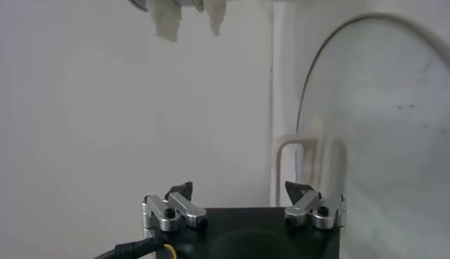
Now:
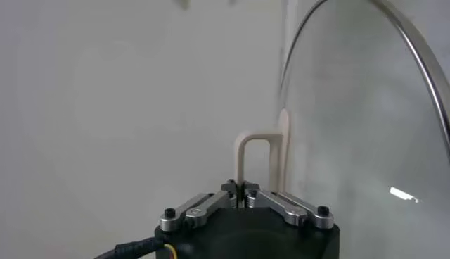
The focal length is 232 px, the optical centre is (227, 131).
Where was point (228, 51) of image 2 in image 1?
[219, 70]
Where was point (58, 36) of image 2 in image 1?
[58, 61]
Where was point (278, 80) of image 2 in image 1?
[269, 96]
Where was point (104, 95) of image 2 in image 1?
[103, 115]
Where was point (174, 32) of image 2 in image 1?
[168, 54]
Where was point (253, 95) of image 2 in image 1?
[245, 111]
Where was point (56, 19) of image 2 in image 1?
[57, 45]
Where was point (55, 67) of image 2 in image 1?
[56, 90]
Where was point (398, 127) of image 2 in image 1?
[359, 149]
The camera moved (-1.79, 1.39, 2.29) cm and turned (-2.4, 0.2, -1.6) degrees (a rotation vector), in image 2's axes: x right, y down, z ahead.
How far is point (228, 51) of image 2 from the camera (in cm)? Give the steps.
Match in image 1: (219, 70)
Lens distortion: small
Corrected for the turn = (219, 70) rotated by (2.4, -0.2, 1.6) degrees = (220, 59)
Shift in x = 220 - 228 = -8 px, too small to triangulate
Estimated depth ≈ 56.5 cm
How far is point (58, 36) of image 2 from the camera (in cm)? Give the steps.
Match in image 1: (58, 61)
Lens distortion: small
Corrected for the turn = (58, 61) rotated by (2.4, -0.2, 1.6) degrees = (57, 45)
Shift in y = 45 - 36 = 9 px, too small to triangulate
Estimated depth ≈ 56.0 cm
